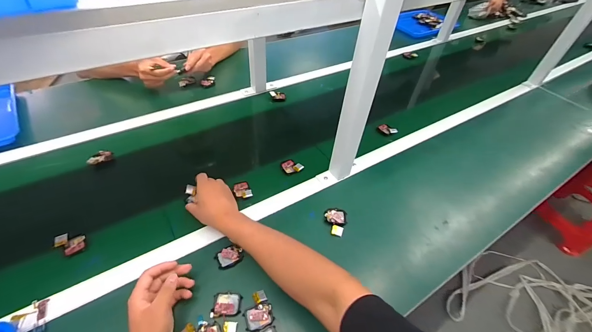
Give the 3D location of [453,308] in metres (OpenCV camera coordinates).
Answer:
(0.621, 0.562, 1.089)

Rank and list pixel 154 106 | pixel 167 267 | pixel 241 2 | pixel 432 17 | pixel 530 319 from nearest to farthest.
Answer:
pixel 241 2 → pixel 167 267 → pixel 154 106 → pixel 530 319 → pixel 432 17

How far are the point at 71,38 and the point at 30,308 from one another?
451mm

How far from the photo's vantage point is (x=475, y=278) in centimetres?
116.1

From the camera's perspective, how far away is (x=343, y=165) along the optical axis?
647 millimetres

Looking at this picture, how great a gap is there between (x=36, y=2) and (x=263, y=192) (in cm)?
46.4

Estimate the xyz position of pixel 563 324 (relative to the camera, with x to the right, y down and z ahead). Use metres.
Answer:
(1.026, 0.610, 1.062)

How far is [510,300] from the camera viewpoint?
1.125 m

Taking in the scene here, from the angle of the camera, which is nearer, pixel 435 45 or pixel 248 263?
pixel 248 263

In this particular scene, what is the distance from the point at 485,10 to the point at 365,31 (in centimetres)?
135.5

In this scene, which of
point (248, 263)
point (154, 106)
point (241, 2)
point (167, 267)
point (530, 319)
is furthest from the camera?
point (530, 319)

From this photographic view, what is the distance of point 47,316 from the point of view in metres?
0.441

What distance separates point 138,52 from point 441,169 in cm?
71.0

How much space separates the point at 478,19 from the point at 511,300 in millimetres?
1323

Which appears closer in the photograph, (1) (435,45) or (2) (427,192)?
(2) (427,192)

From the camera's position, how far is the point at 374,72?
48.2 centimetres

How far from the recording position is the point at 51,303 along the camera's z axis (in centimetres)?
45.3

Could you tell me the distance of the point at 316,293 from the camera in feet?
1.285

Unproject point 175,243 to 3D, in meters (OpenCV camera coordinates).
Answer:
(-0.243, 0.157, 0.557)

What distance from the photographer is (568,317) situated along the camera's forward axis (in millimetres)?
1088

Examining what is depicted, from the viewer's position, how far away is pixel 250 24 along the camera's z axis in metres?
0.350

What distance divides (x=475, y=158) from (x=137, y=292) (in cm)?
78.7

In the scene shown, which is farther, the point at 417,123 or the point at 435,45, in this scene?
the point at 435,45
